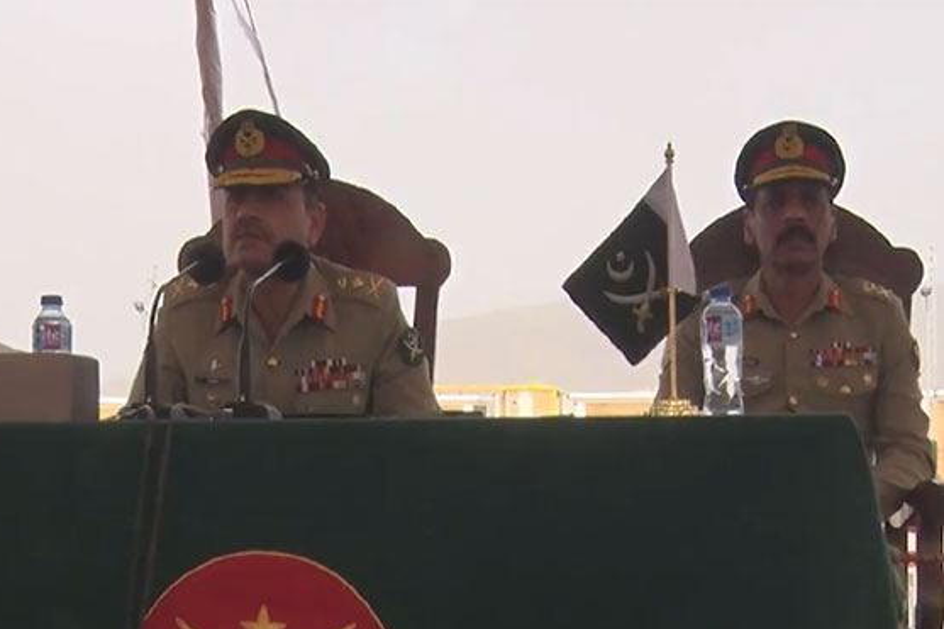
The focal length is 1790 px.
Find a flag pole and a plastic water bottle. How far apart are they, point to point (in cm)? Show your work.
Flag pole: at (671, 338), depth ≈ 286.6 cm
Plastic water bottle: at (722, 355), depth ≈ 362.8 cm
Gap in the image plane ≈ 24.2 cm
Depth gap = 362.8 − 286.6 = 76.2 cm
Distance = √(gap in the image plane² + depth gap²) = √(24.2² + 76.2²) = 80.0 cm
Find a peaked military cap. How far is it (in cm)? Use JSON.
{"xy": [261, 151], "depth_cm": 381.0}
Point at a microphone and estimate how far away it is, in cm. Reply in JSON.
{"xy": [285, 272], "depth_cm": 293.3}
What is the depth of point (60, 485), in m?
2.609
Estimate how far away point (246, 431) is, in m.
2.559
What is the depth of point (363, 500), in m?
2.525
